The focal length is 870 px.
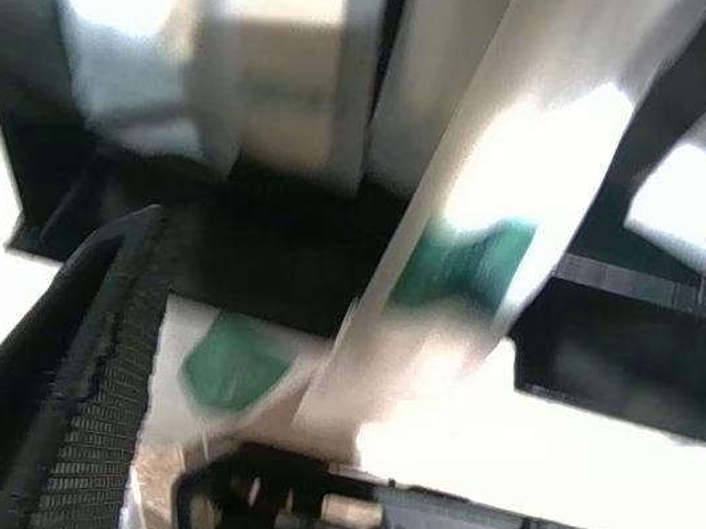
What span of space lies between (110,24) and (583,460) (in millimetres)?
210

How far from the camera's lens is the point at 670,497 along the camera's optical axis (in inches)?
11.97

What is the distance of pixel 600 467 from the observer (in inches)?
11.84

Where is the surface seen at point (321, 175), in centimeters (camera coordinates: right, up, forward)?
(-0.8, 2.2, 21.6)

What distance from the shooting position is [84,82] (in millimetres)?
211

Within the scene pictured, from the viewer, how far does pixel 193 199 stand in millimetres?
220

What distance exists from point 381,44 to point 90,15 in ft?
0.213

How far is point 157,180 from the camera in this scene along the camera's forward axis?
0.223 metres

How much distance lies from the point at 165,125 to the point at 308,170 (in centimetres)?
3.7

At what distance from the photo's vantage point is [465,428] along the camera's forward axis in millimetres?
306

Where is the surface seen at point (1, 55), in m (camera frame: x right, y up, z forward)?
(-0.072, 0.043, 0.180)

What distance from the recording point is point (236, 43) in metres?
0.191

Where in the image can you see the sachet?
(495, 199)

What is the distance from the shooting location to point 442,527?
1.426ft
